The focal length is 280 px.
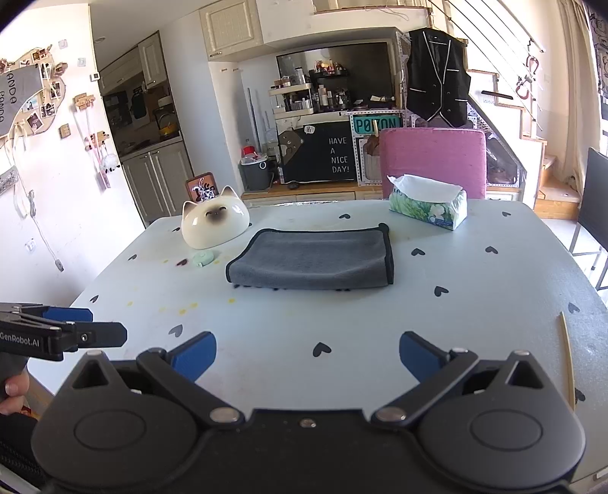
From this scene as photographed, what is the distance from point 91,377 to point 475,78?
219.5 centimetres

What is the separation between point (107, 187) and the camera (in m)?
1.079

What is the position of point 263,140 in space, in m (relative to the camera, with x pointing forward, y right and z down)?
(2.397, -0.420, -1.128)

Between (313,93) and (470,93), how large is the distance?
1159 mm

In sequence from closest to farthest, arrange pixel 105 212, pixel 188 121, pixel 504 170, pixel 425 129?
pixel 105 212
pixel 425 129
pixel 504 170
pixel 188 121

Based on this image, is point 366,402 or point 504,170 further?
point 504,170

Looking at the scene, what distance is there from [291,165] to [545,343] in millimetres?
2167

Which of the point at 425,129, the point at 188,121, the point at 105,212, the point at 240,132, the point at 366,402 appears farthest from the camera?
the point at 240,132

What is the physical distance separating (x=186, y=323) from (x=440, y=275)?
440mm

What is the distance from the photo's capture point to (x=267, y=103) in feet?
7.344

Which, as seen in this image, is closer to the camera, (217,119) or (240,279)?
(240,279)

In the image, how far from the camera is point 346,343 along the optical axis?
1.202 ft

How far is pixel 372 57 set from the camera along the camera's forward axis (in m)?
1.811

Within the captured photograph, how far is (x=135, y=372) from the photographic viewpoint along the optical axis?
0.073 metres

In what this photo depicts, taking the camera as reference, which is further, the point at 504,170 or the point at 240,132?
the point at 240,132

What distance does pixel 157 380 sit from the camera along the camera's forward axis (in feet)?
0.216

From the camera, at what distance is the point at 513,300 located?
0.361 m

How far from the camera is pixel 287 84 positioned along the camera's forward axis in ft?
6.028

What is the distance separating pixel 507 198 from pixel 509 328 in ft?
6.926

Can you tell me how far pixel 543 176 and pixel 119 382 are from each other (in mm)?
2843

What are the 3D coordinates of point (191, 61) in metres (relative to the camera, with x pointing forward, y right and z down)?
(1.665, -0.934, -1.593)

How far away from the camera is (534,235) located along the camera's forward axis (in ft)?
1.582

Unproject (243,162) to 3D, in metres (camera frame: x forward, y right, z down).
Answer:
(2.236, -0.556, -0.853)
